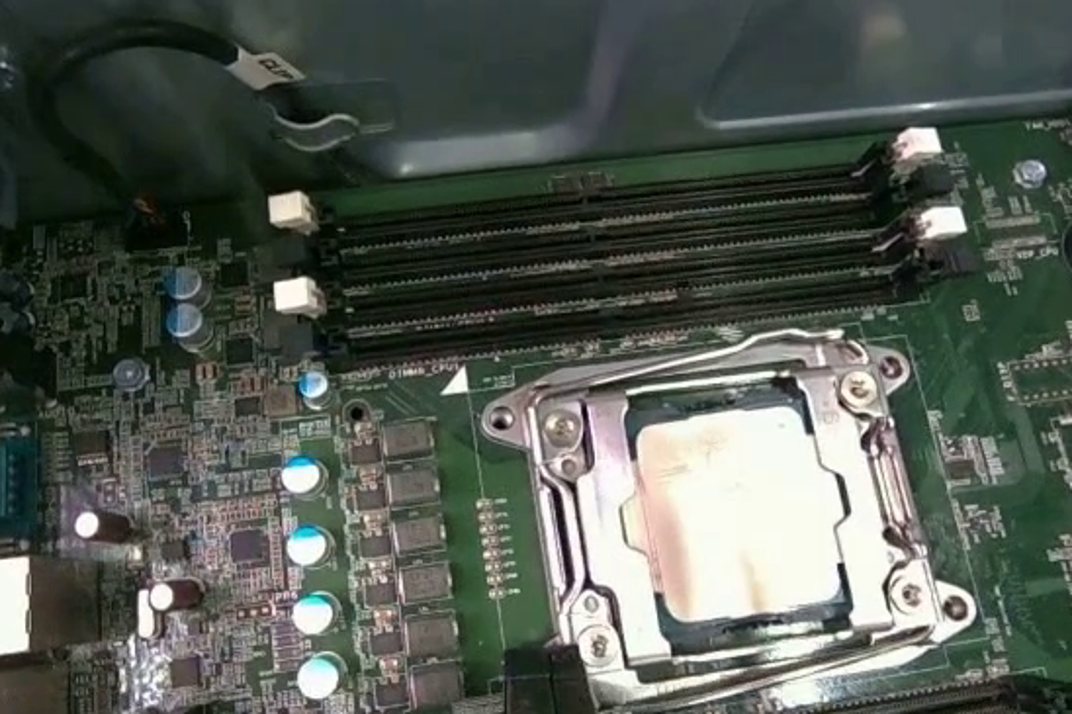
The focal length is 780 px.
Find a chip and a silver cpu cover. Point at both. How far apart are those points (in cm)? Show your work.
Chip: at (407, 439), depth: about 16.8 cm
Silver cpu cover: at (738, 550), depth: about 16.4 cm
Difference in the image plane: about 7.4 cm
Depth difference = 16.8 - 16.4 = 0.4 cm
Distance = sqrt(difference in the image plane^2 + depth difference^2) = sqrt(7.4^2 + 0.4^2) = 7.4 cm
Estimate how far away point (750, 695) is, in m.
0.163
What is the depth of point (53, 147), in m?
0.145
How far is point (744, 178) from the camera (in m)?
0.193
